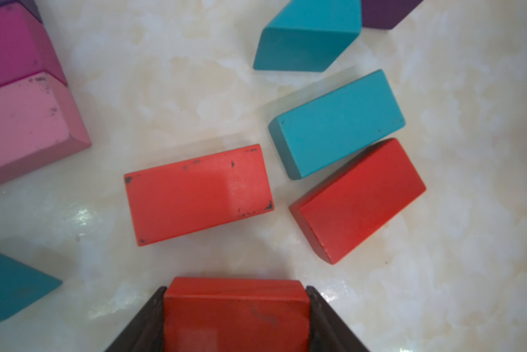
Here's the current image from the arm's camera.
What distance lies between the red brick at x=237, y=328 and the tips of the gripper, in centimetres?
Approximately 1.6 cm.
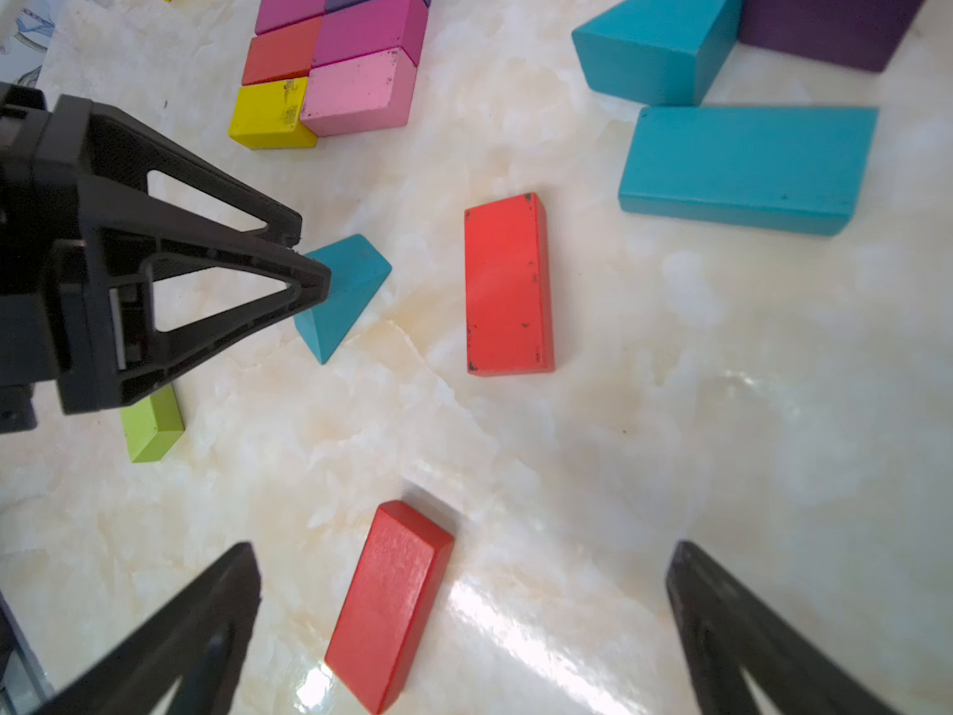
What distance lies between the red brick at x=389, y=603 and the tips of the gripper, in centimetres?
Approximately 7.6 cm.
